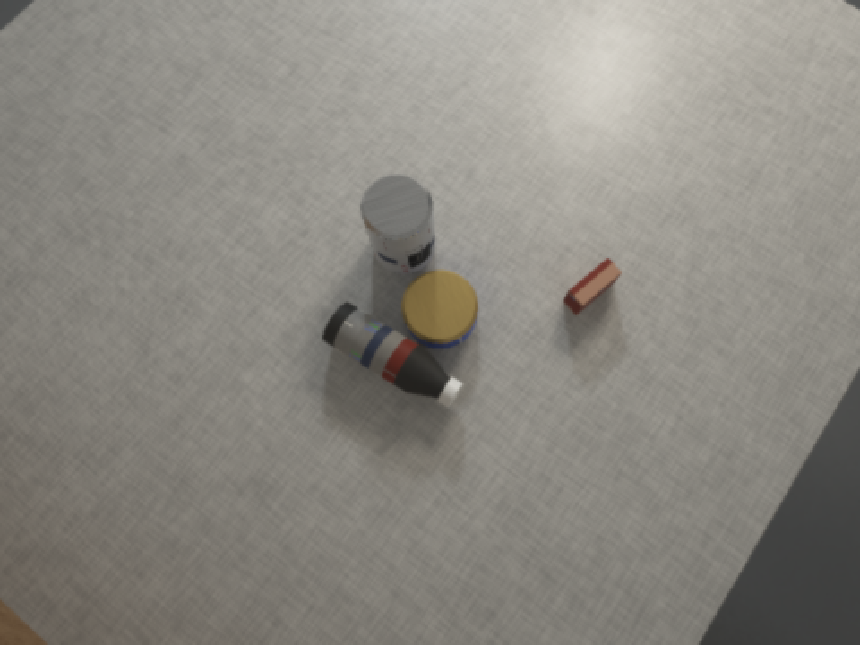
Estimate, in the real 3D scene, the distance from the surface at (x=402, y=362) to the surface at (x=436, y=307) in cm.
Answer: 7.5
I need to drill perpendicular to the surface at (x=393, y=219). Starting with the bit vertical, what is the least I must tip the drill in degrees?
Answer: 0
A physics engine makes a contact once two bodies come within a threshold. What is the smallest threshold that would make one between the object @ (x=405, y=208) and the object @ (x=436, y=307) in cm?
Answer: 1.5
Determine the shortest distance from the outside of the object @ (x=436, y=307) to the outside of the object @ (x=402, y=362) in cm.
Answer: 0.7
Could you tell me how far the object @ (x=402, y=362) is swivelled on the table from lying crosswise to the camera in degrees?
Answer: 33
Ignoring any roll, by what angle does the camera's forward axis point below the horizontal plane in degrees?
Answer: 75
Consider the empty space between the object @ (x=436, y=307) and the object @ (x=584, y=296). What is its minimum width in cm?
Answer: 9.9
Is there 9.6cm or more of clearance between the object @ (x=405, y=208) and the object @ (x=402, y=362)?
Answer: No.
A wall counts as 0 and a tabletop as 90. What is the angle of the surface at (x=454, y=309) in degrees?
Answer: 90
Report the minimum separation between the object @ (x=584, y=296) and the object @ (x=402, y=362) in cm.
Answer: 15.4
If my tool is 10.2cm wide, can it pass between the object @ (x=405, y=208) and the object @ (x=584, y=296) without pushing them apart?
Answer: Yes.
